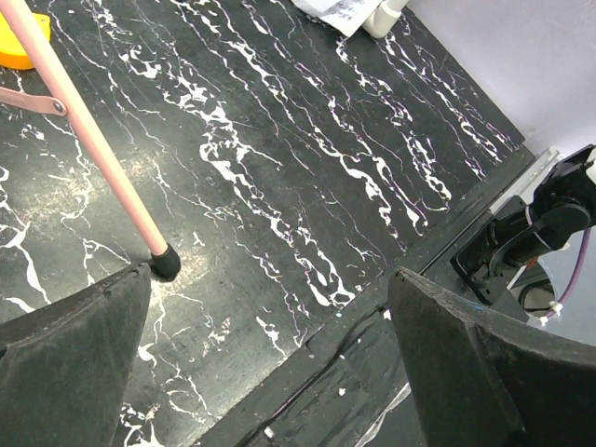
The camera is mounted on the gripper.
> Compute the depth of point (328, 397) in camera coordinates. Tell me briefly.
About 355 mm.
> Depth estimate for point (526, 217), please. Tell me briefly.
489 mm.
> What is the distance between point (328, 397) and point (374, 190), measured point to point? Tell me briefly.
About 244 mm apart.
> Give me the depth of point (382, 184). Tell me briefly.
500 mm, roughly.
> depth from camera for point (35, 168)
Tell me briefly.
Estimated at 323 mm.
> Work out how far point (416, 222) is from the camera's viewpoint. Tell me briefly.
Maybe 498 mm.
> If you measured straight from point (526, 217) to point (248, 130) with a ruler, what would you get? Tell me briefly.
Approximately 342 mm.
